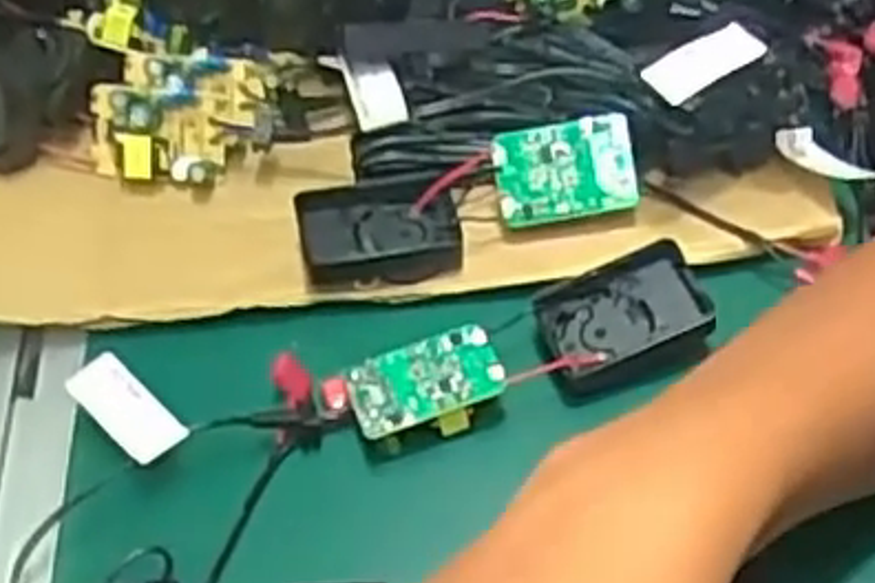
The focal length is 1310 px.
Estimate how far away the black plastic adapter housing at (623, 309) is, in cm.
47.5
